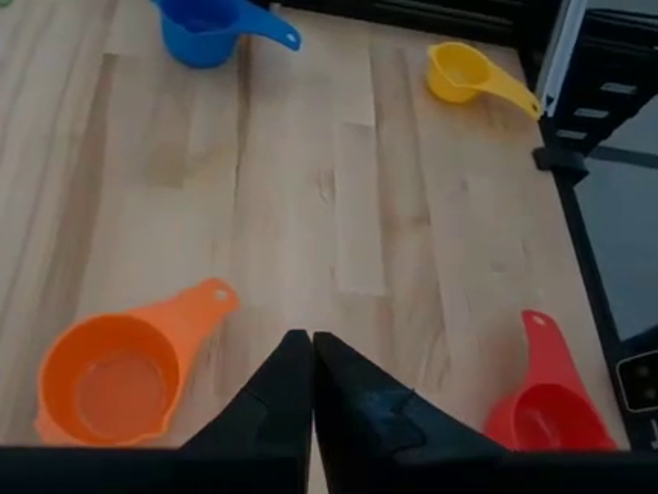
To guide a person at the camera from the blue measuring cup at <198, 34> to the red measuring cup at <546, 420>, do I say go left or right?

Right

If the column index for the red measuring cup at <546, 420> were accidentally copied from the blue measuring cup at <198, 34>, would it be too large or too small, with columns numbered left to right?

Too small

If the image is covered over from the top downward, is the blue measuring cup at <198, 34> hidden before the orange cup at <120, 359>?

Yes

If you crop this photo a little at a time from the bottom edge, which of the blue measuring cup at <198, 34> or the red measuring cup at <546, 420> gets cut off first?

The red measuring cup

